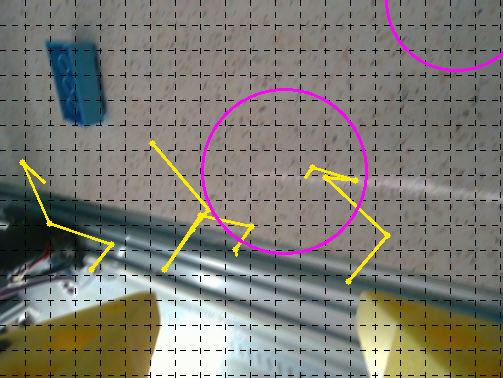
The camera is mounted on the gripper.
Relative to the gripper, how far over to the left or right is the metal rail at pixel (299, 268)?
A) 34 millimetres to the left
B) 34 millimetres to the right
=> B
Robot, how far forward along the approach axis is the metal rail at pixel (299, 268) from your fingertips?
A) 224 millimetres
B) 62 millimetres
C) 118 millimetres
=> C
